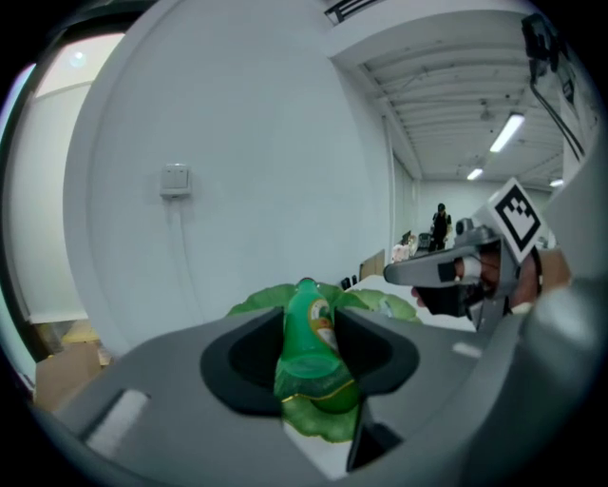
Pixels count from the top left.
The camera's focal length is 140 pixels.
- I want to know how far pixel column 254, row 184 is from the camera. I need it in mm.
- The depth is 481 millimeters.
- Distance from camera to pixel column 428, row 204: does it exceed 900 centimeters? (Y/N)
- N
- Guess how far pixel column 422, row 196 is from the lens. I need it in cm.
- Pixel column 422, row 196 sits about 451.9 centimeters away.
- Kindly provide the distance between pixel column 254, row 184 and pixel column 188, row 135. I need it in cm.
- Just about 27.1 centimeters.
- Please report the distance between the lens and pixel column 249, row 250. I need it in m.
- Close to 0.495 meters.
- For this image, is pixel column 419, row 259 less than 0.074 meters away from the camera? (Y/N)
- N
